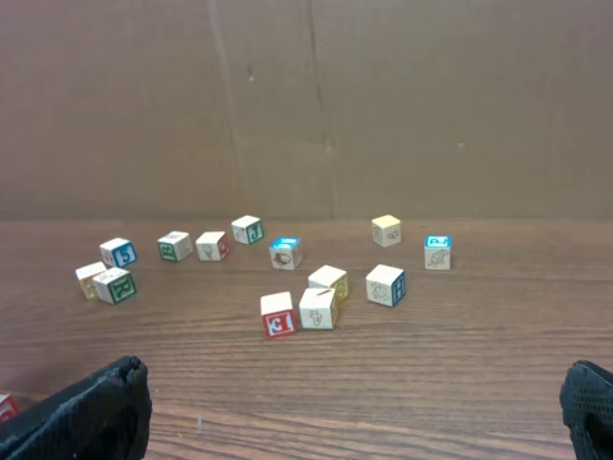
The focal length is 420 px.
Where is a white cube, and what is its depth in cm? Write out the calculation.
Location: (387, 276)
Edges: (367, 285), (405, 285)
Apparent span = 405 − 367 = 38 px
Physical span ≈ 4.1 cm
Distance from the camera = focal length × physical span ÷ apparent span = 420 × 4.1 ÷ 38 = 45.3 cm
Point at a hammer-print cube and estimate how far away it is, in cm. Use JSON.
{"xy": [118, 249], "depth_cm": 54.0}
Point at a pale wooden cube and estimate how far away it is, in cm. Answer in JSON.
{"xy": [387, 231], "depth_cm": 54.3}
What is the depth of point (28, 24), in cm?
60.0
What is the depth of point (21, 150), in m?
0.708
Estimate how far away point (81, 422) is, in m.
0.071
